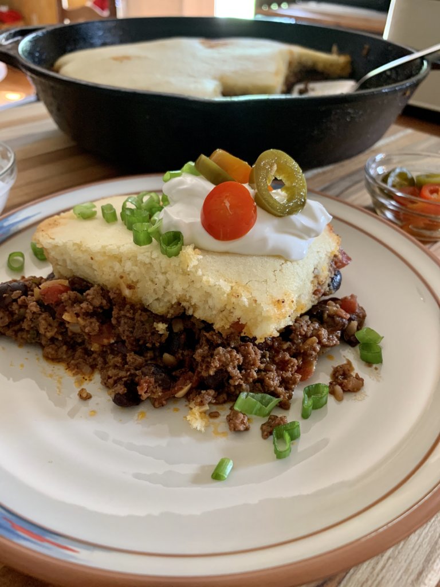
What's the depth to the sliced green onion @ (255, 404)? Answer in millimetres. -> 292
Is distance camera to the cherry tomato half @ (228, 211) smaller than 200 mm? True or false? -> False
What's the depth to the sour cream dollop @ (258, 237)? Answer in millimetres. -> 309
